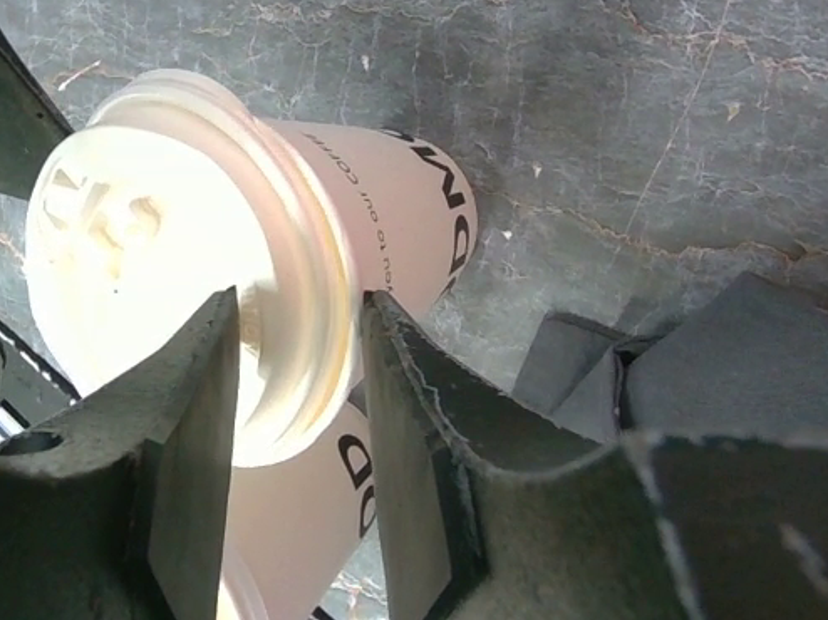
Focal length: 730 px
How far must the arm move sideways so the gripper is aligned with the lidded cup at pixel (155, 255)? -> 33 millimeters left, roughly.
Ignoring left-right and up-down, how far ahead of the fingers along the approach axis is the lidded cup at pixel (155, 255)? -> Estimated 17 millimeters.
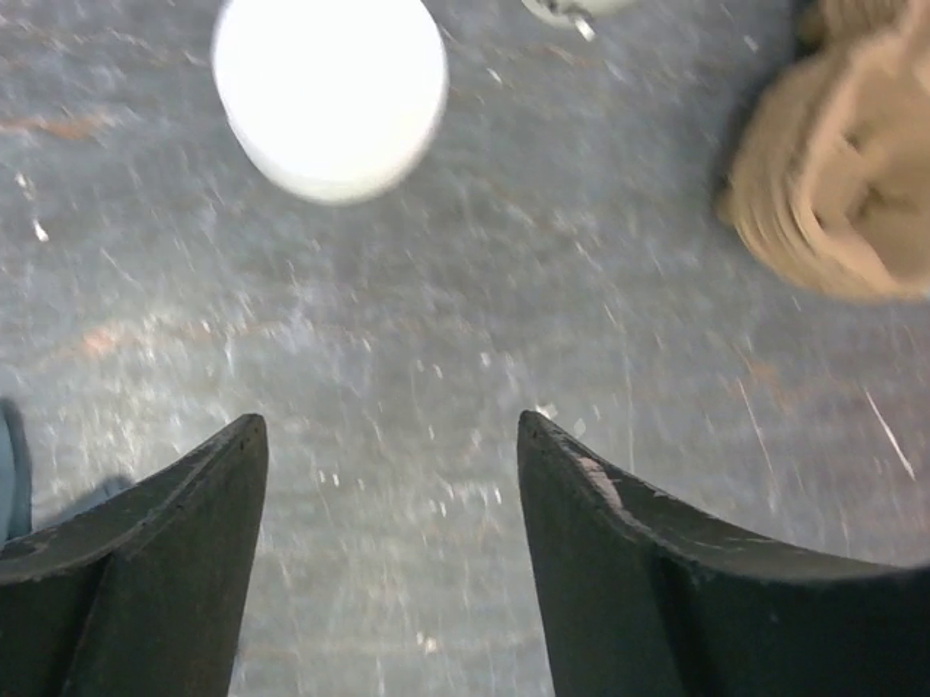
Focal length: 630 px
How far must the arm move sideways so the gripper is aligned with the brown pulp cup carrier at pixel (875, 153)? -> 246 millimeters right, roughly.
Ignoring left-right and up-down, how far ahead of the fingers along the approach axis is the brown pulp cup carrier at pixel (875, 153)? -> Estimated 197 millimeters.
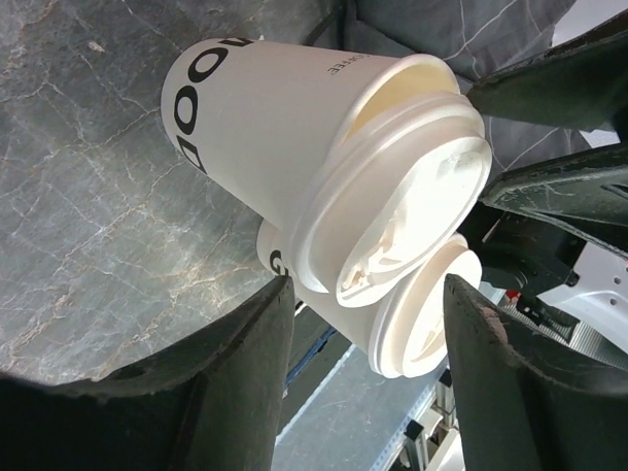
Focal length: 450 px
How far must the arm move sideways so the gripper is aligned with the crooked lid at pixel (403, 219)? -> 12 millimeters right, roughly.
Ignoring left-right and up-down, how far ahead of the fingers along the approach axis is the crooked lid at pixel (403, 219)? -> Estimated 13 millimeters.
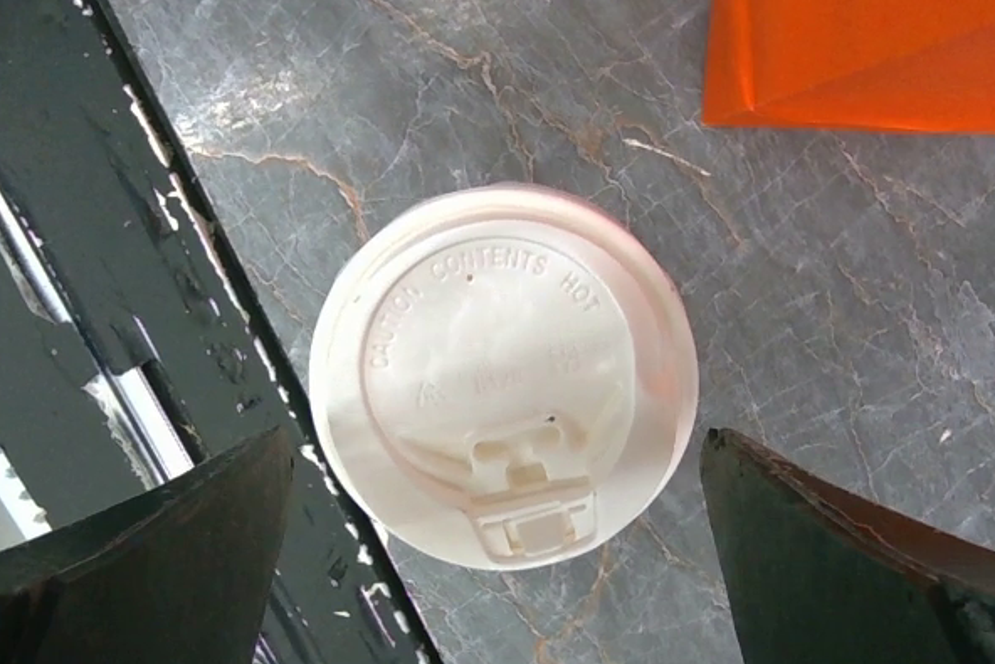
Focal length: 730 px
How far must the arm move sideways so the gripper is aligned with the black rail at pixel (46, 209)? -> 166 millimeters left, roughly.
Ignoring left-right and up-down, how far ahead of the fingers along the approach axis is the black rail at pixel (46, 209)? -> Estimated 129 millimeters.
